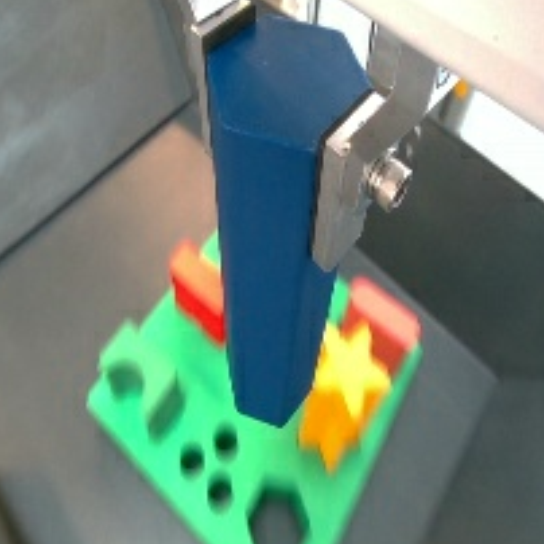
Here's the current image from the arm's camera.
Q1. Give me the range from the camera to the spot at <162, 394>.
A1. 33.3 cm

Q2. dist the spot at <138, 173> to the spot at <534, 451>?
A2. 50.4 cm

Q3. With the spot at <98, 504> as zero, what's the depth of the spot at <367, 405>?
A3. -7.4 cm

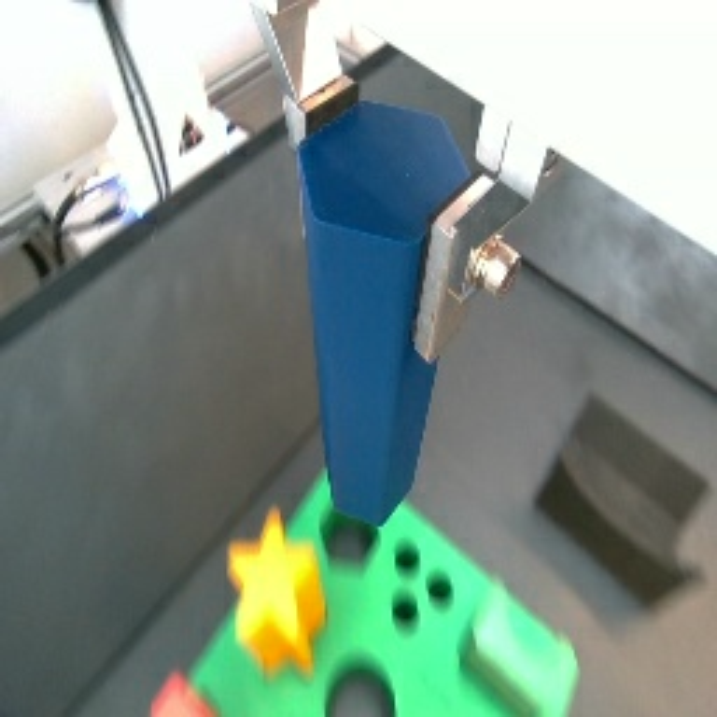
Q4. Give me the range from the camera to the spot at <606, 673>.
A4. 36.9 cm

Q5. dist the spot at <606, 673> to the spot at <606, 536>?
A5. 8.5 cm

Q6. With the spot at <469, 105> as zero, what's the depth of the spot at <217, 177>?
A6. -12.3 cm

